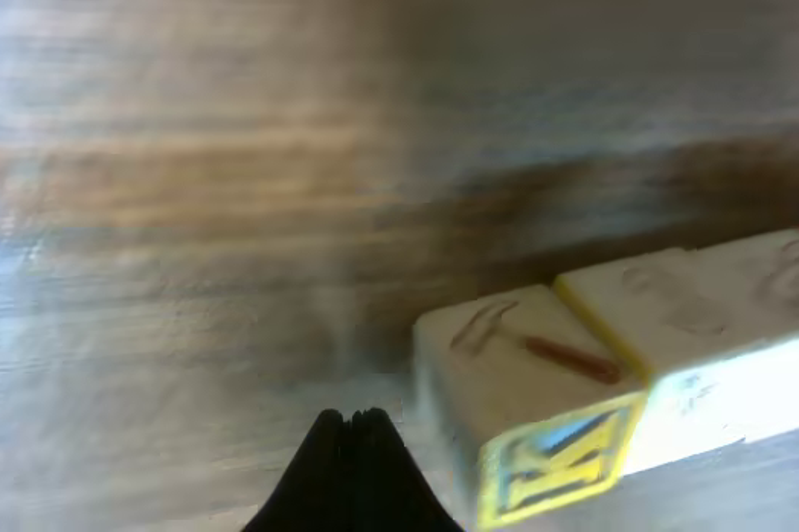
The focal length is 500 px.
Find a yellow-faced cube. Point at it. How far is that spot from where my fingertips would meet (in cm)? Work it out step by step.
Where the fingertips would meet: at (351, 434), depth ≈ 9.5 cm
Yellow-faced cube: at (535, 394), depth ≈ 8.4 cm
Ahead = object depth - fingertip depth = 8.4 - 9.5 = -1.1 cm
Right of the fingertips ≈ 3.1 cm
Down from the fingertips ≈ -1.1 cm
Straight-line distance = √(ahead² + right² + down²) = √((-1.1)² + 3.1² + (-1.1)²) = 3.5 cm
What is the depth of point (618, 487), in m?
0.169
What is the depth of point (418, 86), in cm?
7.6
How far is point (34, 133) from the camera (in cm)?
6.7
